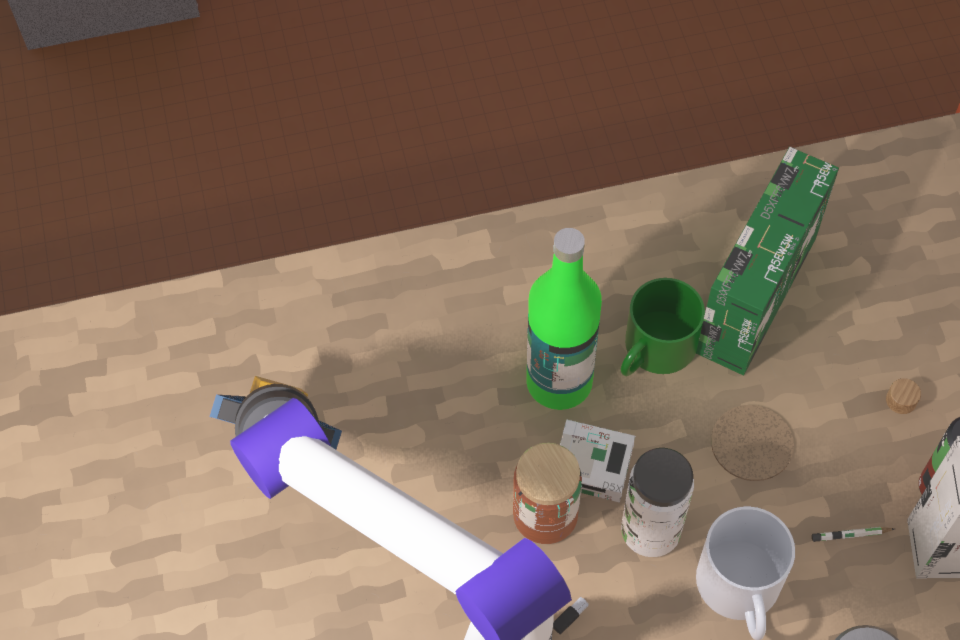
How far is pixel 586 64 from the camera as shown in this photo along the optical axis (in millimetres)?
3157

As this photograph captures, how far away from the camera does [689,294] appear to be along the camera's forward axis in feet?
5.822

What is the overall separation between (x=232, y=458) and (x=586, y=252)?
48.4 centimetres

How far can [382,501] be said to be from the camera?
3.992 ft

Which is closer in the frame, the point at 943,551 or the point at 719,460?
the point at 943,551

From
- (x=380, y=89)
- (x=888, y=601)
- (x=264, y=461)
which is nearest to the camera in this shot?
(x=264, y=461)

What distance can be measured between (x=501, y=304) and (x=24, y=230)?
1452mm

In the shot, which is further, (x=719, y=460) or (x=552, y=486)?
(x=719, y=460)

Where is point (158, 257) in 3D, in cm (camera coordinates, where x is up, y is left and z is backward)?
(11.7, 60.4, -294.9)

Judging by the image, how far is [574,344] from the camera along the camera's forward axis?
164.2cm

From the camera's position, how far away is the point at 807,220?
1715 mm

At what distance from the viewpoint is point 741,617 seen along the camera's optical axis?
1.648 meters

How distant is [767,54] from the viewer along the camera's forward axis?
3164 mm

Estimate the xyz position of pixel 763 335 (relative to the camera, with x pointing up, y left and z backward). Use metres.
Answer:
(-0.018, -0.325, -1.799)

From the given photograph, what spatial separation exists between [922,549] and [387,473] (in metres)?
0.579

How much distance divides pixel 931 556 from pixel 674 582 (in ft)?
0.875

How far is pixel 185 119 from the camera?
310.3 centimetres

